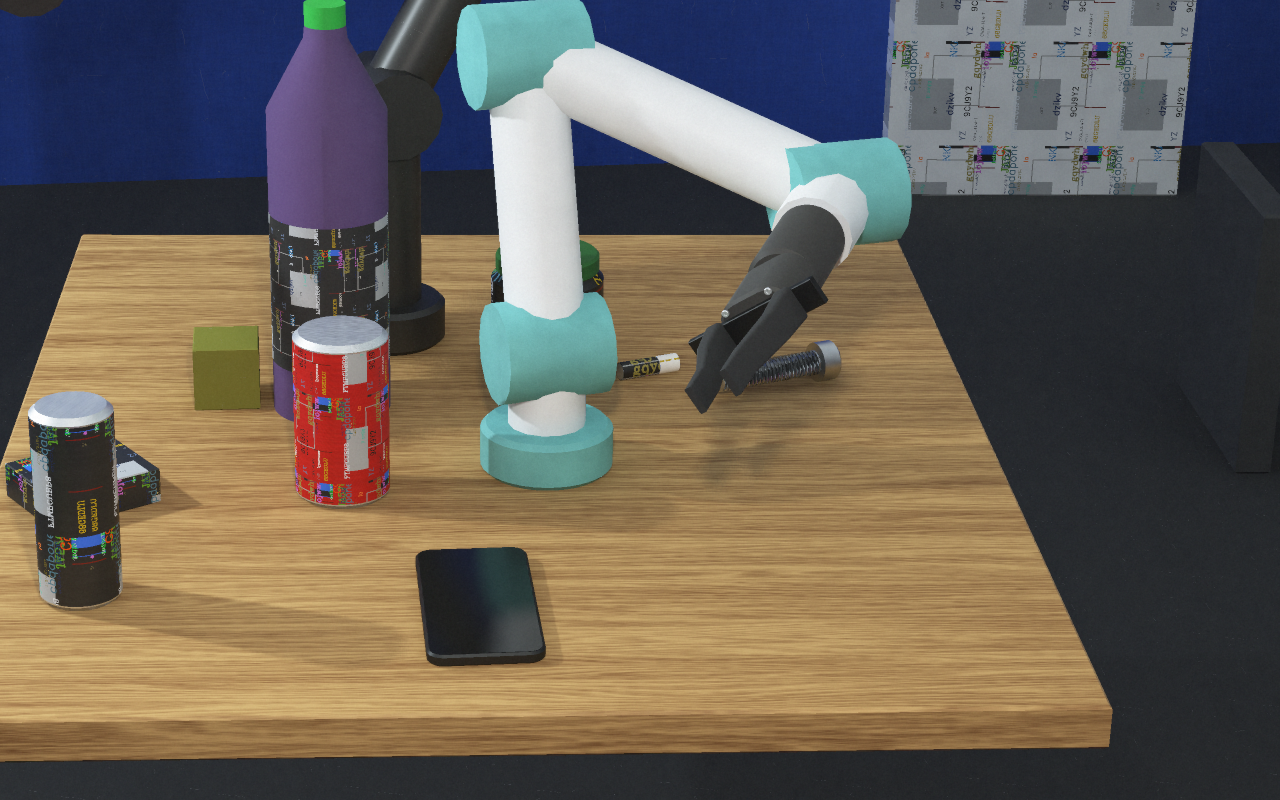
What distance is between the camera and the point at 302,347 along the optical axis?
75.06 inches

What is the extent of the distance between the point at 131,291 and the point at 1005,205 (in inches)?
99.99

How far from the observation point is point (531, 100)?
1937 mm

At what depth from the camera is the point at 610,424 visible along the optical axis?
2.013m

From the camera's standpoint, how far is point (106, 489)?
1.770m

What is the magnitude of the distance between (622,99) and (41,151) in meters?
2.859

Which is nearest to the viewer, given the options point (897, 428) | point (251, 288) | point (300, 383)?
point (300, 383)

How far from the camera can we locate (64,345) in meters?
2.219

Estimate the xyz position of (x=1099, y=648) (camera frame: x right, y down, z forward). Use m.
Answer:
(0.522, 0.282, 3.179)

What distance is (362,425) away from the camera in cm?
192.3

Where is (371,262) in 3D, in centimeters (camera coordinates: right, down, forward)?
(-19.6, -10.1, 204.7)

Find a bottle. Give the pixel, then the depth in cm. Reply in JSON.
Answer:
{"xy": [325, 191], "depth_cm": 201.0}

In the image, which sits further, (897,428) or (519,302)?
(897,428)

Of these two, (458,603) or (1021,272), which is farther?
(1021,272)

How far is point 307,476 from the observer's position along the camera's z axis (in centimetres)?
194.1

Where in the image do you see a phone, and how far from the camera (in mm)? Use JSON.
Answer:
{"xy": [479, 607], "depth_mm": 1794}

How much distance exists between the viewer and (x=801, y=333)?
2282 mm

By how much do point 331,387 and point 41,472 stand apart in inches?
9.03

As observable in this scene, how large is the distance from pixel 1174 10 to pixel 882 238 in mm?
2784
